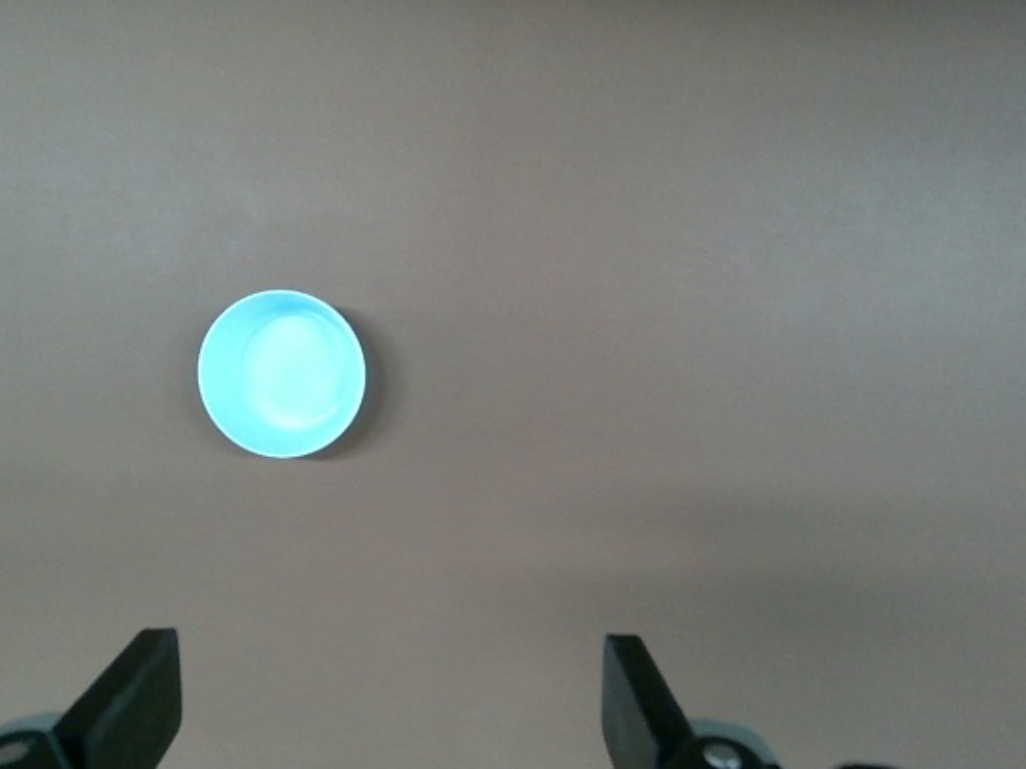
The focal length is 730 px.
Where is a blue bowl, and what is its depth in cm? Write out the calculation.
Location: (281, 369)
Endpoints: (281, 290), (281, 457)
Span in the image = 457 - 290 = 167 px
Physical span ~ 12.2 cm
Depth = focal length * physical span / span in the image = 730 * 12.2 / 167 = 53.3 cm
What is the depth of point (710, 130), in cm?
53.9
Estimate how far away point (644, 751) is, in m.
0.118
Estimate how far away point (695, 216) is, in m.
0.545
